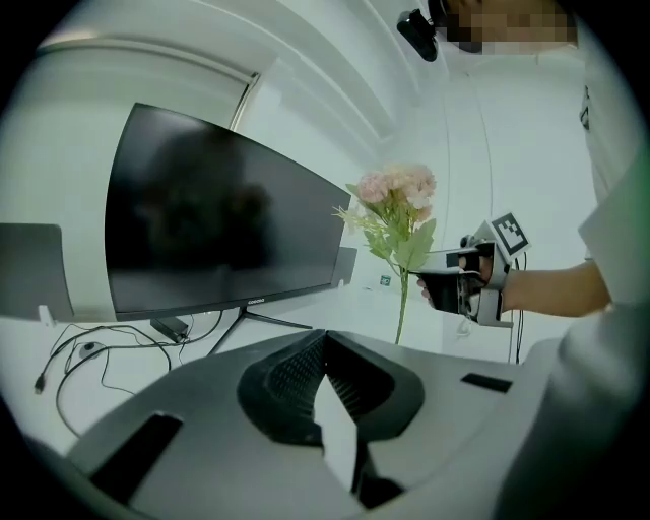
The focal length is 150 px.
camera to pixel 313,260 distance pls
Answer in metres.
0.478 m.
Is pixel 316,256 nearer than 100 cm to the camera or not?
Yep.
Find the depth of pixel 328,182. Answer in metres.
0.428 m.
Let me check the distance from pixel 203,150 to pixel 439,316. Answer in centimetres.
107.8 cm.
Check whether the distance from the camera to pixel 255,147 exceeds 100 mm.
Yep.
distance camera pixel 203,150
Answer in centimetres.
18.3 cm.
